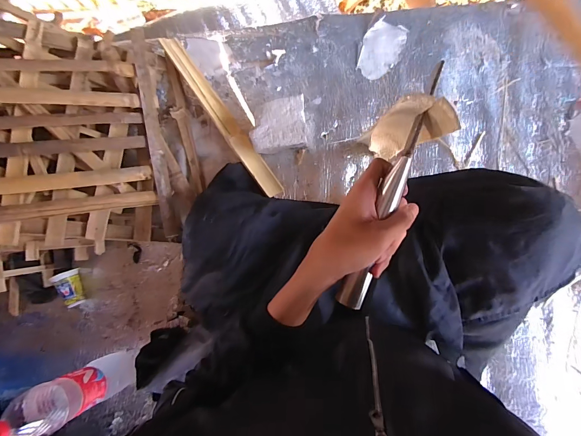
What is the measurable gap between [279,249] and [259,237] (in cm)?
4.9

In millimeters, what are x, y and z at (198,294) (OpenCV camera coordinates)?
(-186, 155, 638)

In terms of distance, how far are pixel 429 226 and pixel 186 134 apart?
0.637 meters

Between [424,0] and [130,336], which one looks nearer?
[130,336]

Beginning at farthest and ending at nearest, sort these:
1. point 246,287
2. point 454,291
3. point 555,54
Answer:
1. point 555,54
2. point 246,287
3. point 454,291

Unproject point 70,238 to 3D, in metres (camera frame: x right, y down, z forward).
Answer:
(-0.515, 0.049, 0.737)

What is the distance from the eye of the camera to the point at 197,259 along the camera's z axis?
25.12 inches

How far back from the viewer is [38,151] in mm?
705

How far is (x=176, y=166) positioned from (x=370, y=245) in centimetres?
62.1

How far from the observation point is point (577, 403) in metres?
0.619

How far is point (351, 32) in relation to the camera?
82.2 cm

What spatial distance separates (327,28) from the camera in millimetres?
835

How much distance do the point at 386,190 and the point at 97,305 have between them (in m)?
0.807

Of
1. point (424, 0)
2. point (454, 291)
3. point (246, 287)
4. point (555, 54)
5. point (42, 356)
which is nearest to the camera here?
point (454, 291)

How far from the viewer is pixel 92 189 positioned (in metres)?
0.747

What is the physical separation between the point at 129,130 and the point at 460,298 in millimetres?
833

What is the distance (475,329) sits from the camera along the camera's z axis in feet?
1.696

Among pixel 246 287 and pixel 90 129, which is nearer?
pixel 246 287

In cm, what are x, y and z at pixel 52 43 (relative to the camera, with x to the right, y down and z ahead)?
(-57.7, -42.3, 76.3)

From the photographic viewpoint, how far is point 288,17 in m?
1.145

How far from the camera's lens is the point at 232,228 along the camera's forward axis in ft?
2.108

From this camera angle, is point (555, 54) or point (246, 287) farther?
point (555, 54)

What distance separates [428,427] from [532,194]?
17.01 inches
